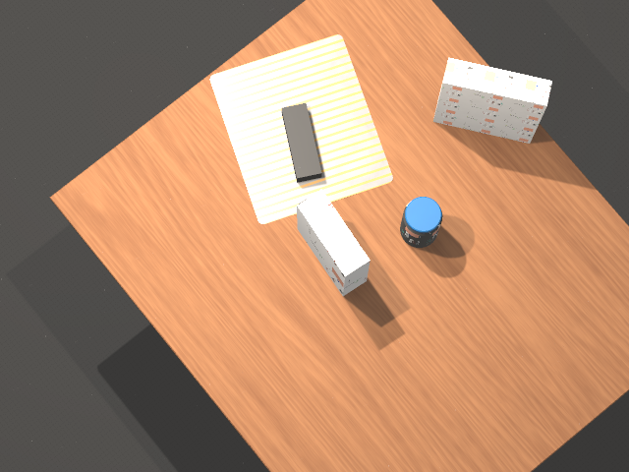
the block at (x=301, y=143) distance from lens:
12.3 ft
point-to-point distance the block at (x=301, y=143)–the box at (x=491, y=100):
1.4 ft
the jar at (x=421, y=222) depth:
11.8 ft
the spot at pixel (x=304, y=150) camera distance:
12.3 ft
